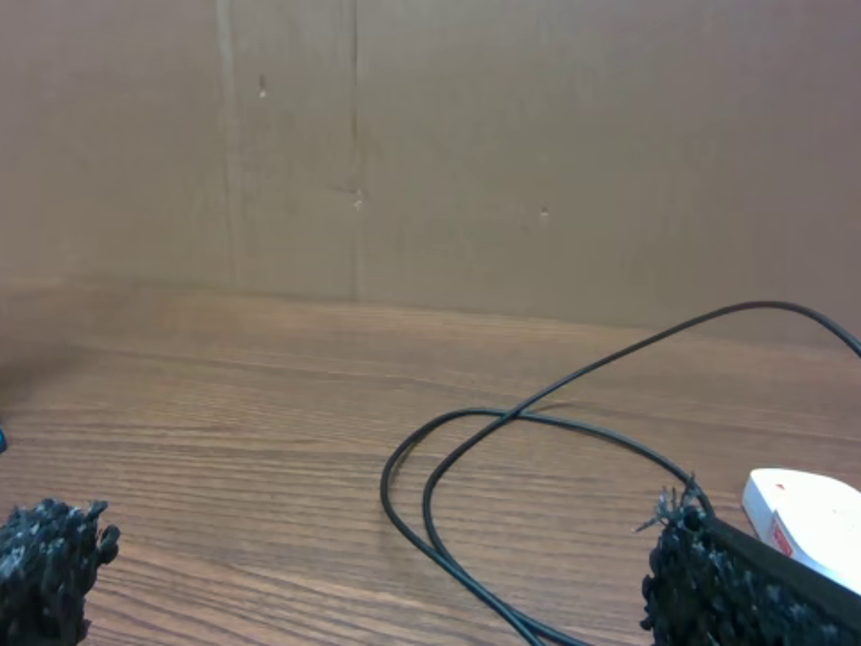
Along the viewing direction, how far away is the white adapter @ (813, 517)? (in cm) The camera's distance to the white adapter @ (813, 517) comes out to 28.8 cm.
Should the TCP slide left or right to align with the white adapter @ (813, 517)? To line up with the white adapter @ (813, 517), the gripper must shift right.
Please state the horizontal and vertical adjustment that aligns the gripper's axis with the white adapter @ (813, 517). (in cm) The alignment correction needed for the white adapter @ (813, 517) in the end effector's frame is 21.5 cm right and 13.8 cm down.
